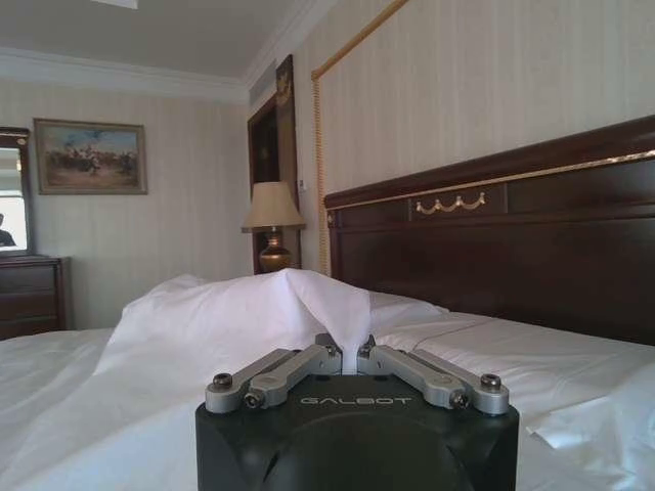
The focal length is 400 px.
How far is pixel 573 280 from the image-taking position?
42.35 inches

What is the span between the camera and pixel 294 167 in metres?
2.841

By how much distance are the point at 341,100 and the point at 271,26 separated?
1107 mm

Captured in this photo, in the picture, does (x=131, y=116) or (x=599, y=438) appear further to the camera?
(x=131, y=116)

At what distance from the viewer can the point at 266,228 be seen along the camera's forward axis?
2.577 m

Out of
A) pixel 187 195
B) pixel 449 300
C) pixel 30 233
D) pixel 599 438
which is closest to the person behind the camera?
pixel 599 438

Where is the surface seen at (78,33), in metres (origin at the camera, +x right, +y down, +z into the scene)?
(-1.726, -1.531, 2.816)

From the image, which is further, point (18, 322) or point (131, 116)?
point (131, 116)

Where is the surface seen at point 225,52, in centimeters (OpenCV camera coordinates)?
(-78.0, -159.3, 323.2)

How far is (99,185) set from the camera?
3.295 metres

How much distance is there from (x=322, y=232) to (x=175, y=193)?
5.725 ft

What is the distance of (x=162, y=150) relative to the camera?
351.4cm

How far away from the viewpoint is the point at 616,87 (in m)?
0.990

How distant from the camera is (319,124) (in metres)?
2.463

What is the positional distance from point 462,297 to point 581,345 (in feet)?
1.886

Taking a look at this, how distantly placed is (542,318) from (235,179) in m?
3.134

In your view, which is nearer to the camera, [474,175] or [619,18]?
[619,18]

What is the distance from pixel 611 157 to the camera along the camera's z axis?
0.955 meters

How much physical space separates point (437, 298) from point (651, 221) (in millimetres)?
768

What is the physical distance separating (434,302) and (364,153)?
0.857 m

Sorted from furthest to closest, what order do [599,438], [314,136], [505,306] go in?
[314,136]
[505,306]
[599,438]

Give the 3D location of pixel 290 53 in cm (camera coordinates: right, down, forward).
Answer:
(-22.2, -137.2, 280.2)

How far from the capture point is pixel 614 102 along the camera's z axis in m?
0.994
